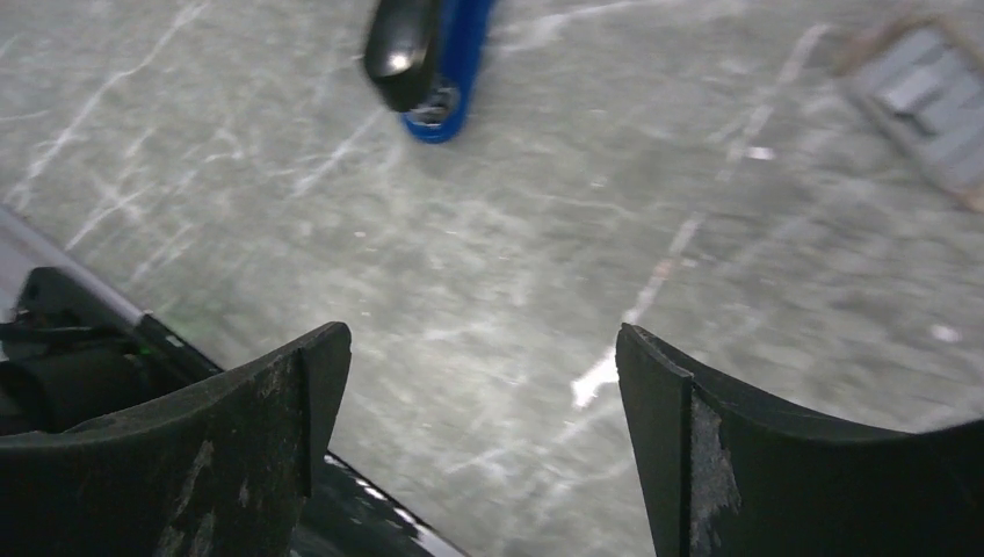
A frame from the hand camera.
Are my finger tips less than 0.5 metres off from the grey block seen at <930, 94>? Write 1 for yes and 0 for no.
1

